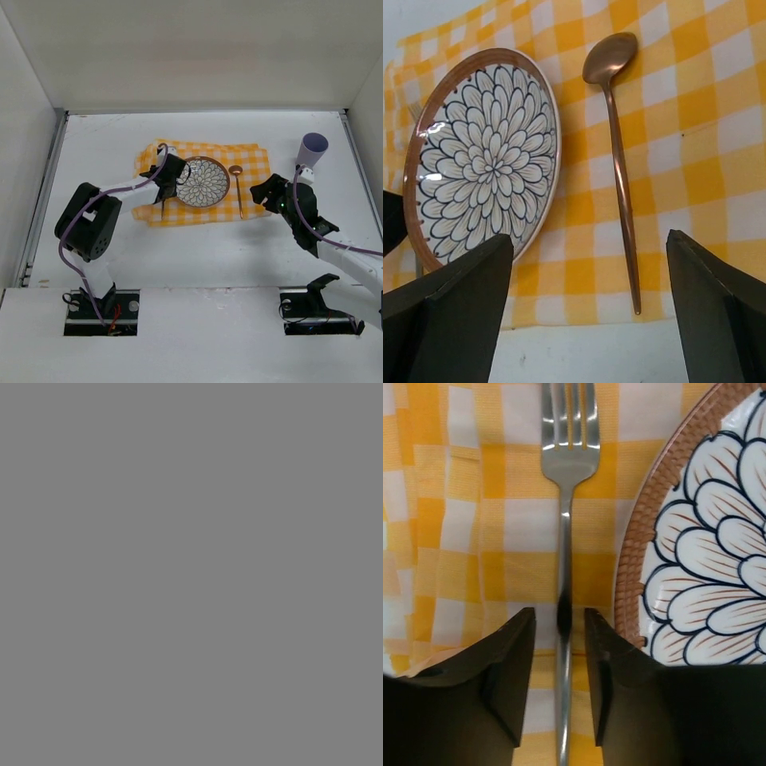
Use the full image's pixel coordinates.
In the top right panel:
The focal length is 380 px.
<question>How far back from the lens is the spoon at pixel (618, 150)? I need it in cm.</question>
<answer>about 26.8 cm</answer>
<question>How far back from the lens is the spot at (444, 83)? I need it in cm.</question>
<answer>about 37.5 cm</answer>
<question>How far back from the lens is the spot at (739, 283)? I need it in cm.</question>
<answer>about 8.8 cm</answer>
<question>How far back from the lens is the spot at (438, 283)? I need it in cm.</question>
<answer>about 9.6 cm</answer>
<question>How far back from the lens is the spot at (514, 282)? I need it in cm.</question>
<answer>about 31.2 cm</answer>
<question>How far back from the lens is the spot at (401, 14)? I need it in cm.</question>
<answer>about 55.8 cm</answer>
